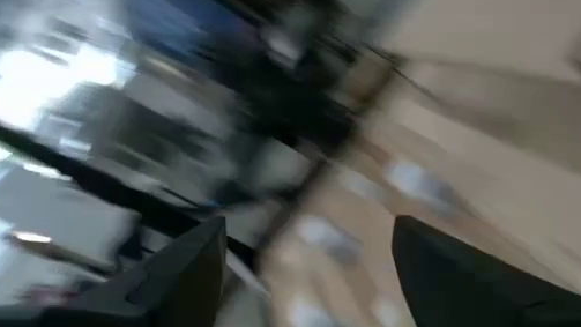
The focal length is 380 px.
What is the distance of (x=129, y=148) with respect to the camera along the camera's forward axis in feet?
9.844

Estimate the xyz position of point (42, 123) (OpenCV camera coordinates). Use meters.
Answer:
(-1.978, -0.322, 2.897)

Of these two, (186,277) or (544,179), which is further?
(544,179)

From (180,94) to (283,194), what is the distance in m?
2.315

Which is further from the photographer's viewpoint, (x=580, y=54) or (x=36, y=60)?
(x=36, y=60)

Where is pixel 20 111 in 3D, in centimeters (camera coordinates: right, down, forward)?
(-218.9, -42.1, 293.7)

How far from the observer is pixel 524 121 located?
0.478 metres

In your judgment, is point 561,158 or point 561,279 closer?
point 561,279

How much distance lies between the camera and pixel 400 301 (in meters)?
0.500

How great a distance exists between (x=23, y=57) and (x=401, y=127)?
3329 mm

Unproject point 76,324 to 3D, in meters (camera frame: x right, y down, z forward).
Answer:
(-0.023, 0.017, 0.038)

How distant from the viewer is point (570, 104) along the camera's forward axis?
17.27 inches

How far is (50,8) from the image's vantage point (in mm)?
2913

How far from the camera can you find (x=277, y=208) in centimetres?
95.0

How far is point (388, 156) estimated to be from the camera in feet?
2.223

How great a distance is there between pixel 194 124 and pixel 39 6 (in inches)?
60.47

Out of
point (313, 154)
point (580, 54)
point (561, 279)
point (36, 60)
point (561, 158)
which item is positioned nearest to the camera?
point (580, 54)

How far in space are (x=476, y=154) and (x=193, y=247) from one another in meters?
0.513

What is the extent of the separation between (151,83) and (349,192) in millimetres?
2640

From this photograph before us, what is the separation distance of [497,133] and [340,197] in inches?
12.34

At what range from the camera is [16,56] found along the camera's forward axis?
2.905 meters

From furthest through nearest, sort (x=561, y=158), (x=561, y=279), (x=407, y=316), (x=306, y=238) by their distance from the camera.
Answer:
(x=306, y=238), (x=407, y=316), (x=561, y=158), (x=561, y=279)

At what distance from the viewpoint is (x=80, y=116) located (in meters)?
2.923
